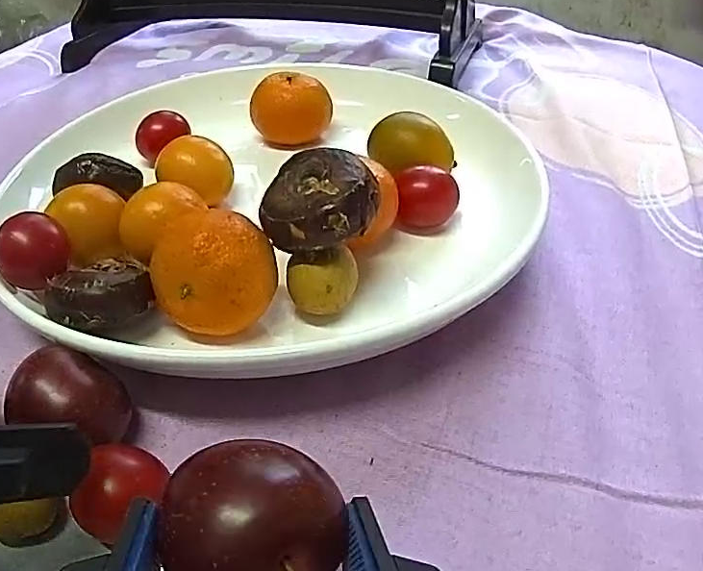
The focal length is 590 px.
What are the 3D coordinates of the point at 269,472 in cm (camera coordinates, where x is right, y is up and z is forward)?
(-1.5, -3.5, 10.5)

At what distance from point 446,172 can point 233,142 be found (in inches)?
5.38

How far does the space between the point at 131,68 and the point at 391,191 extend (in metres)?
0.32

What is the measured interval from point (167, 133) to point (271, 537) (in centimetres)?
25.6

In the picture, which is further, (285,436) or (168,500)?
(285,436)

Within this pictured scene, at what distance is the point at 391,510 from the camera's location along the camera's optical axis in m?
0.17

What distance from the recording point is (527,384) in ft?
0.68

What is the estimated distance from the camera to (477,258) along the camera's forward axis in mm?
238

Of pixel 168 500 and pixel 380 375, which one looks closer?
pixel 168 500

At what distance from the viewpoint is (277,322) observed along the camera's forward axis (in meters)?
0.22

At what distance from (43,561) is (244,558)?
9.8cm

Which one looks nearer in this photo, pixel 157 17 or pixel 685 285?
pixel 685 285

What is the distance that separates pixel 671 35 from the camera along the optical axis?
879 mm

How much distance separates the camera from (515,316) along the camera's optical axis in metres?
0.23

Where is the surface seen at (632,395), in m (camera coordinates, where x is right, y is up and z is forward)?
(0.107, -0.037, 0.203)

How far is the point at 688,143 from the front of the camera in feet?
1.14

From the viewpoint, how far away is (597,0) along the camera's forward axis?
2.955 ft

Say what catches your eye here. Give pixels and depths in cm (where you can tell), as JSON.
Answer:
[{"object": "small red tomato", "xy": [115, 490]}, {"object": "white oval plate", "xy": [498, 247]}, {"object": "yellow-green fruit", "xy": [14, 519], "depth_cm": 14.2}, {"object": "dark plum", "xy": [67, 395], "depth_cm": 15.9}]
